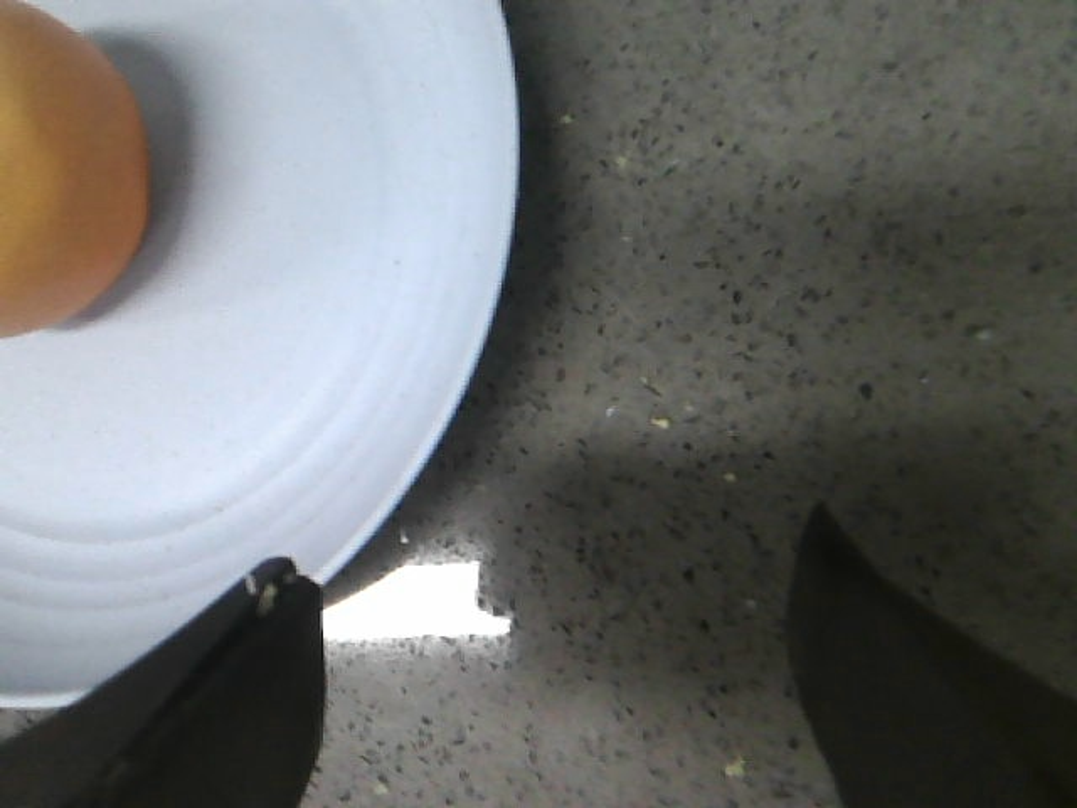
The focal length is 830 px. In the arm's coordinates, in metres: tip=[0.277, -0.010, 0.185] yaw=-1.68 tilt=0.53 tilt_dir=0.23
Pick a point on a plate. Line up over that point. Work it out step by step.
Plate: at (248, 403)
Spot straight below the gripper: (615, 568)
Offset right in the picture ≈ -0.088 m
Offset up in the picture ≈ 0.041 m
Picture right, in the arm's axes = (cos(yaw), sin(yaw)) = (cos(-1.68), sin(-1.68)) = (-0.109, -0.994)
Picture up, in the arm's axes = (-sin(yaw), cos(yaw)) = (0.994, -0.109)
Move = offset right × picture right + offset up × picture up = -0.088 × (-0.109, -0.994) + 0.041 × (0.994, -0.109) = (0.050, 0.083) m
New position = tip + move = (0.277, -0.010) + (0.050, 0.083) = (0.327, 0.073) m
Distance to move = √(0.050² + 0.083²) = 0.097 m
Lined up already (within 0.02 m)? 0.097 ≥ 0.02, so no
